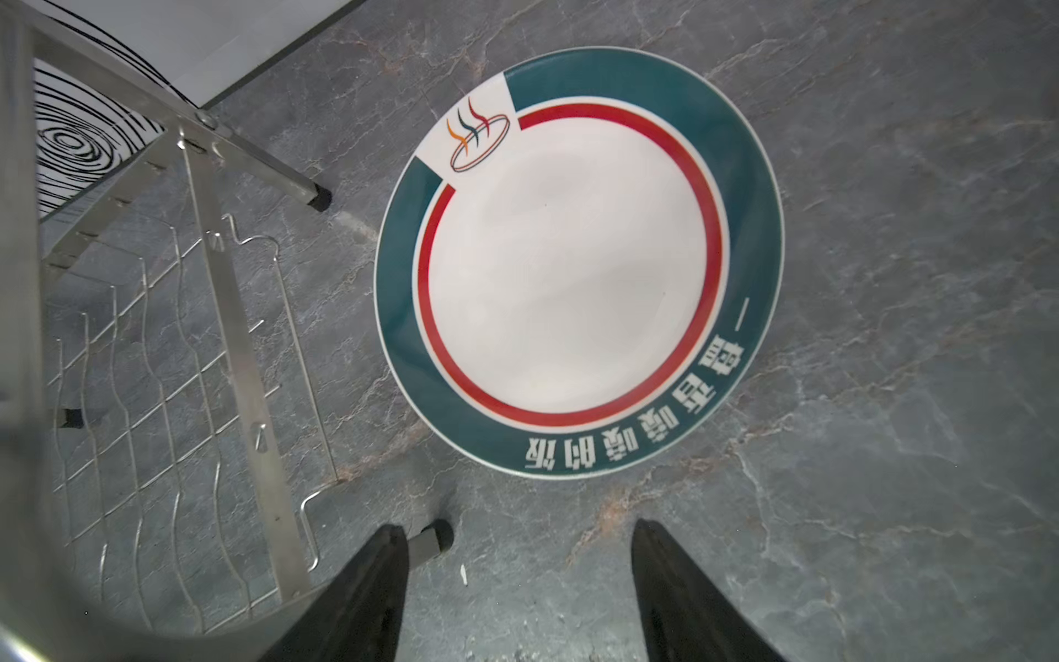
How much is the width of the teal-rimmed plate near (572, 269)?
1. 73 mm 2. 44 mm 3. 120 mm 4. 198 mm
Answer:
4
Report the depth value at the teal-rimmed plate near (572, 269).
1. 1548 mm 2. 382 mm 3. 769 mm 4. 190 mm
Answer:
4
